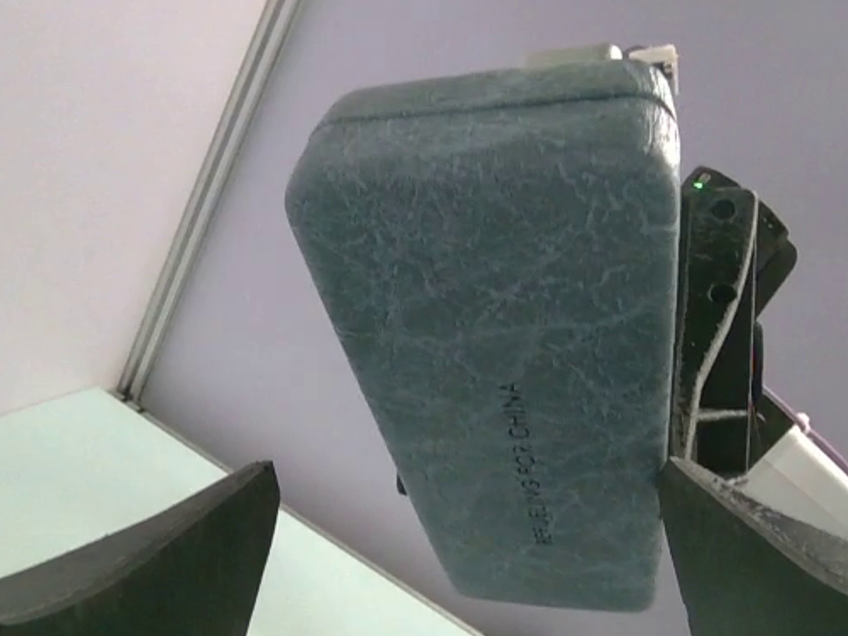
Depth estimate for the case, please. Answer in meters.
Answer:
0.128 m or so.
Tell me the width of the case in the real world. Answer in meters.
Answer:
0.066 m wide.
